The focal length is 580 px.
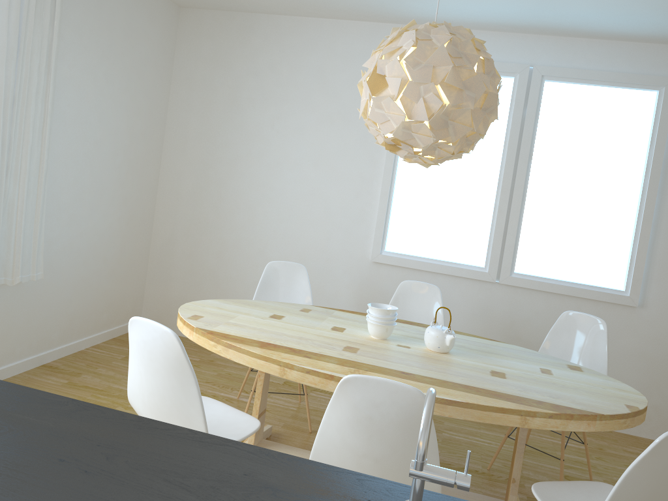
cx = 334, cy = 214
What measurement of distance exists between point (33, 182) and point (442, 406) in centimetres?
265

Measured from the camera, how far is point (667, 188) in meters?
3.96

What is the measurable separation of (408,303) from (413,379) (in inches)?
56.3

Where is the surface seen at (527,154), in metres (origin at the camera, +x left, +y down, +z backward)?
(-1.38, -0.43, -4.12)

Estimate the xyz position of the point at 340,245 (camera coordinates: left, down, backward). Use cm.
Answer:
(-5, 25, -449)

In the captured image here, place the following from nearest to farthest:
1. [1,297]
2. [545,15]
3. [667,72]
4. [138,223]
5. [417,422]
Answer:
[417,422], [1,297], [545,15], [667,72], [138,223]

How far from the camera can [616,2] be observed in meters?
3.31

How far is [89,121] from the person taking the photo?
12.7ft

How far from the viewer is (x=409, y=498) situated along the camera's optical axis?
95 centimetres

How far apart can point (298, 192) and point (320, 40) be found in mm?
1197

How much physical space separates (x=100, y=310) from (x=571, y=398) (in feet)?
11.0

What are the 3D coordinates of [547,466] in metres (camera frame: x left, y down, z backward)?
(-1.24, 1.46, -3.34)

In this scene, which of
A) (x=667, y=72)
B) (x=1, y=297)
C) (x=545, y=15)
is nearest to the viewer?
(x=1, y=297)

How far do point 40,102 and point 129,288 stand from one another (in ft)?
5.94

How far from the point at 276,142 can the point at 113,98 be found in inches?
48.7

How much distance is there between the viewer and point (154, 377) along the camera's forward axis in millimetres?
1984

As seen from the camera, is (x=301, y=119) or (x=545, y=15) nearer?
(x=545, y=15)

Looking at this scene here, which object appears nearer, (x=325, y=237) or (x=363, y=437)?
(x=363, y=437)

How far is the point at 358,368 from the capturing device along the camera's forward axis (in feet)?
7.60

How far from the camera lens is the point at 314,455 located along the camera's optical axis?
1.85 meters

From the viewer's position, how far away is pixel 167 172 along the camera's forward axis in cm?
483

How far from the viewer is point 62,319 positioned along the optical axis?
3919 mm
